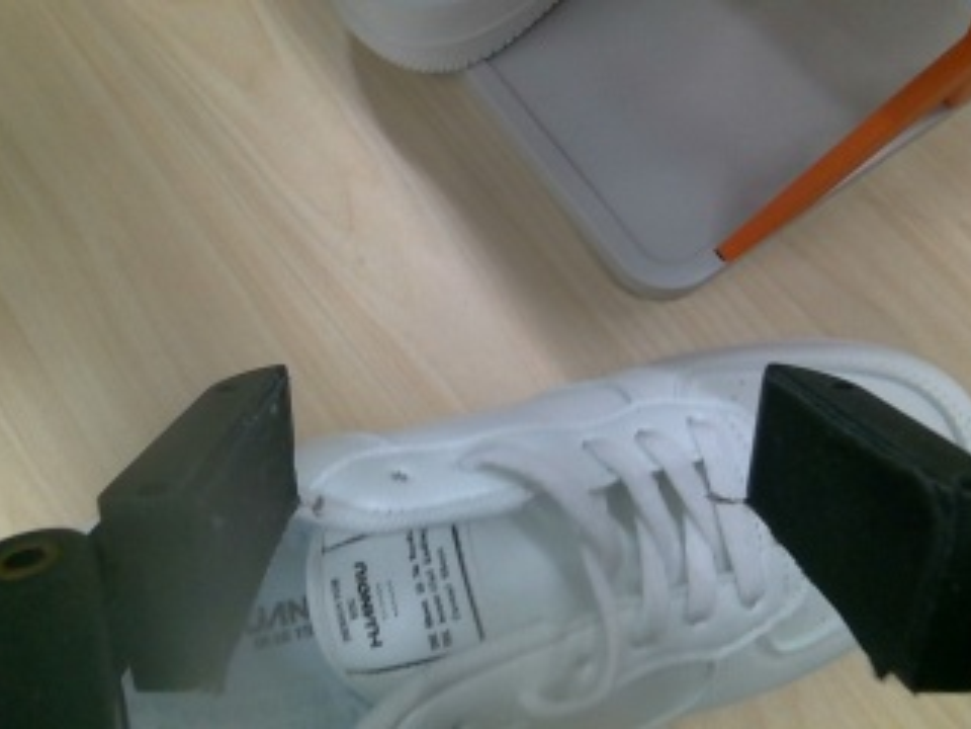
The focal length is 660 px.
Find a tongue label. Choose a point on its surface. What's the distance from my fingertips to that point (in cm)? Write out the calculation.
Where the fingertips would meet: pixel (515, 402), depth ≈ 11.2 cm
Tongue label: pixel (405, 618), depth ≈ 16.8 cm
Ahead = object depth − fingertip depth = 16.8 − 11.2 = 5.6 cm
Right of the fingertips ≈ -2.4 cm
Down from the fingertips ≈ 5.8 cm
Total distance = √(ahead² + right² + down²) = √(5.6² + (-2.4)² + 5.8²) = 8.4 cm
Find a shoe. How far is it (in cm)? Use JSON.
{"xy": [650, 624], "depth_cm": 15.0}
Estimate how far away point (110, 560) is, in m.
0.066
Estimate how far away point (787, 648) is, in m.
0.169
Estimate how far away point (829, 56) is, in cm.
25.8
